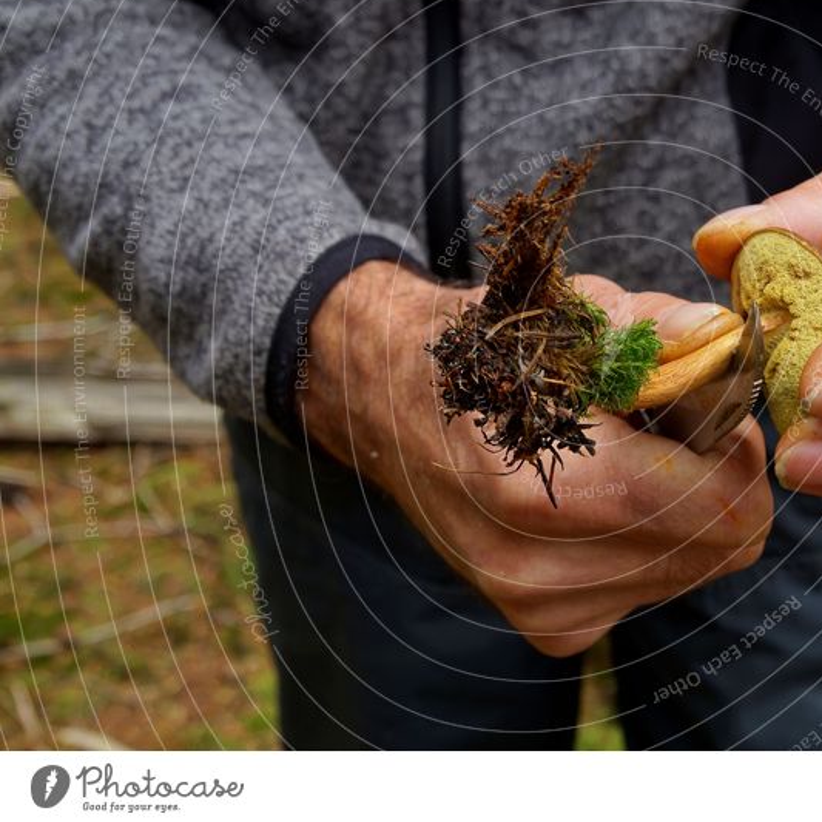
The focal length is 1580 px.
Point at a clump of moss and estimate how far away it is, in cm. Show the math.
Pixel: (537, 338)
Edges: (549, 168), (552, 501)
Size in pixels = √((552 - 549)² + (501 - 168)²) = 333 px
Physical size ≈ 7.9 cm
Depth = focal length · physical size / size in pixels = 1580 · 7.9 / 333 = 37.5 cm
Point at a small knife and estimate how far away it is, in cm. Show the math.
Pixel: (716, 395)
Edges: (676, 440), (762, 335)
Size in pixels = √((762 - 676)² + (440 - 335)²) = 136 px
Physical size ≈ 3.3 cm
Depth = focal length · physical size / size in pixels = 1580 · 3.3 / 136 = 38.3 cm
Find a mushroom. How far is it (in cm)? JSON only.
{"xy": [785, 324], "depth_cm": 38.4}
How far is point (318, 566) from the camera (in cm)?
52.6
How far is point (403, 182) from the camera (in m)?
0.48
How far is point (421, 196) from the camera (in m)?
0.48
